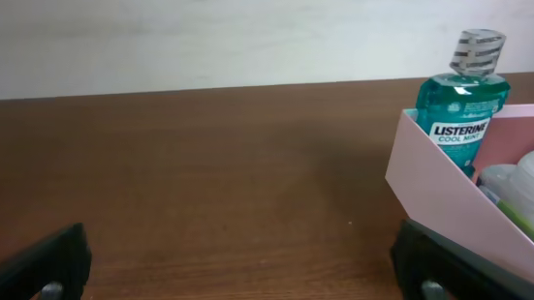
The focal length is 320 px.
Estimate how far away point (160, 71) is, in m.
0.610
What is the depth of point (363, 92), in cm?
58.7
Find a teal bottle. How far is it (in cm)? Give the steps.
Pixel: (461, 97)
Edges: (428, 80), (498, 110)
Apparent span = √((498 - 428)² + (110 - 80)²) = 76 px
Actual span ≈ 6.9 cm
Depth = focal length · actual span / apparent span = 320 · 6.9 / 76 = 29.1 cm
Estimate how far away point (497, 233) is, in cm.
20.6
